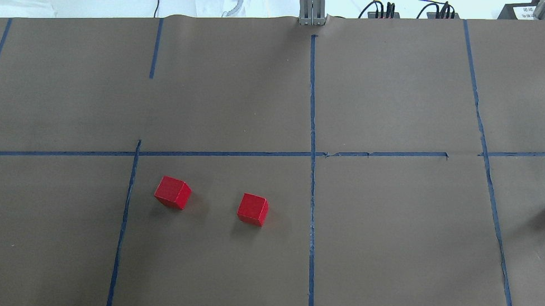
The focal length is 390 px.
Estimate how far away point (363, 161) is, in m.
0.89
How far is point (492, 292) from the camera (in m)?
0.79
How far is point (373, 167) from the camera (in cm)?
88.8
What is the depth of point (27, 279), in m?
0.79
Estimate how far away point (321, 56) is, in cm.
99.2
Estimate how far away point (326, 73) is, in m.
0.98
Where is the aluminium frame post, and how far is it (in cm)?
(312, 12), 99.3 cm
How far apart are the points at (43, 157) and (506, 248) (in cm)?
104.5
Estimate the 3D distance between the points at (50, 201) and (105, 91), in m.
0.29
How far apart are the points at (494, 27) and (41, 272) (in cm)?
121.2
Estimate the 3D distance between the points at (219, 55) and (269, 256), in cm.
53.7
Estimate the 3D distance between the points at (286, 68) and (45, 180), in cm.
60.6
